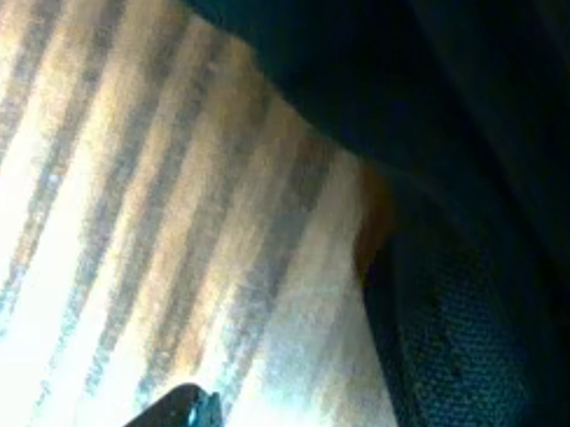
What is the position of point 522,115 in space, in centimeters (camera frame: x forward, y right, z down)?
(8.1, 2.6, -1.1)

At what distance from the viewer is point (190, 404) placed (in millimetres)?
91

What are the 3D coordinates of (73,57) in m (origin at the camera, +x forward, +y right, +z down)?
(0.101, -0.027, -0.020)

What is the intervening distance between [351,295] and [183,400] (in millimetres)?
31

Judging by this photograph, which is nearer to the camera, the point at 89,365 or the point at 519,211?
the point at 519,211

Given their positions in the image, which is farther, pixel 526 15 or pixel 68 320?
pixel 68 320

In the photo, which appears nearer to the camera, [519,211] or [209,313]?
[519,211]

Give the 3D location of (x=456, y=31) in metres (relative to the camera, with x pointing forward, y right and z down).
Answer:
(0.081, 0.019, -0.020)

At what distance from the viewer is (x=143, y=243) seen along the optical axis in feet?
0.352

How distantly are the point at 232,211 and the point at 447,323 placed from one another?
0.034m

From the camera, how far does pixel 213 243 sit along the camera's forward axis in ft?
0.354

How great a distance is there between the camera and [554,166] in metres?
0.080

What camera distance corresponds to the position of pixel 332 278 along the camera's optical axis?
0.110 meters

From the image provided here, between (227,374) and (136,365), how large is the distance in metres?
0.012

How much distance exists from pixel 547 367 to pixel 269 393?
0.041 metres

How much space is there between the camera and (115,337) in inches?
4.33

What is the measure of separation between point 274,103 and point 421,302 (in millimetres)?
34

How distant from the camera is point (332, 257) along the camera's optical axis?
10.9 centimetres

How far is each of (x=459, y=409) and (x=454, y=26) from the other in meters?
0.047

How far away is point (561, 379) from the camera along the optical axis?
0.090 m

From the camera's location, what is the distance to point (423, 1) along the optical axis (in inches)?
3.20
